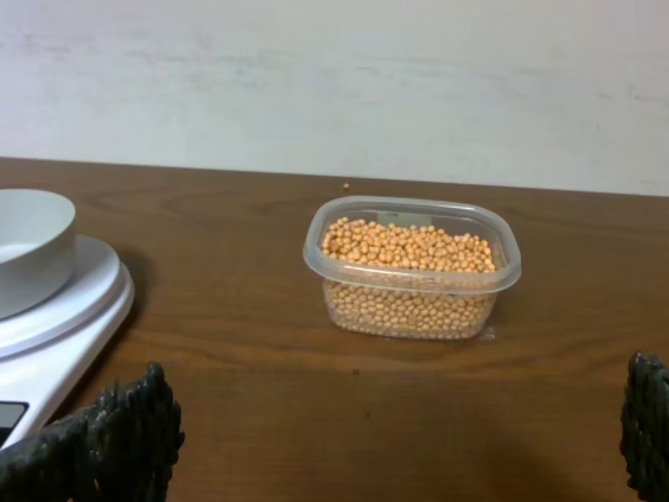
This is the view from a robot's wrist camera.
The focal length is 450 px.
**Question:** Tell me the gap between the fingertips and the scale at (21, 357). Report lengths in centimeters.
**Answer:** 29.9

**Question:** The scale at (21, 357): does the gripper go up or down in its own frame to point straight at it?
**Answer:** down

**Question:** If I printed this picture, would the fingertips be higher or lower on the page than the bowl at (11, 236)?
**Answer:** lower

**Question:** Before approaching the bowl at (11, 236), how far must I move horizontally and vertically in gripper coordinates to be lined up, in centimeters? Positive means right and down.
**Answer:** (-28.8, 6.1)

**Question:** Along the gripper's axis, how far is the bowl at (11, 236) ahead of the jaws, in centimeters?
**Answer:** 23.8

